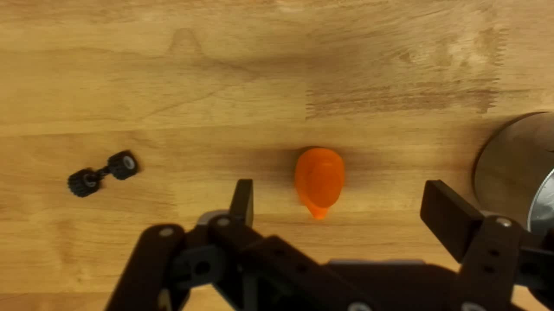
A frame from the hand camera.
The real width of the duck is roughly 3.7 centimeters.
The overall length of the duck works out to 5.4 centimeters.
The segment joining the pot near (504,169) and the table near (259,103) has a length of 17.3 centimeters.
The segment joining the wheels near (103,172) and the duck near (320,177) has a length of 16.9 centimeters.
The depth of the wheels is 25.0 centimeters.
